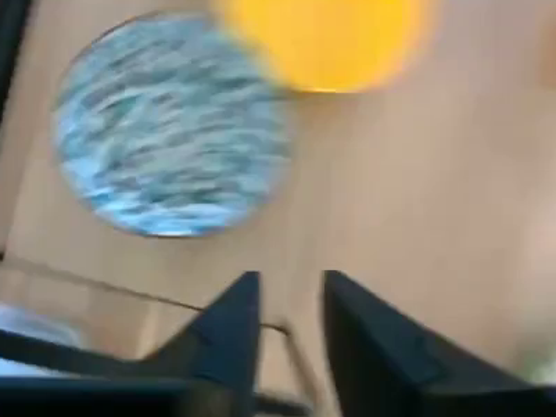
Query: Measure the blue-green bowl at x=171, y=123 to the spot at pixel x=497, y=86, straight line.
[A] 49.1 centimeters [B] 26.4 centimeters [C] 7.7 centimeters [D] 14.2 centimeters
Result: [B]
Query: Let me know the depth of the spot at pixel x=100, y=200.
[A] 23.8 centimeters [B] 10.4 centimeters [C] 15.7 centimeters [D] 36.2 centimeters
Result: [A]
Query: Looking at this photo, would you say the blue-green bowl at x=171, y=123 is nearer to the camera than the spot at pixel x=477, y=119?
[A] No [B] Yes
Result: [B]
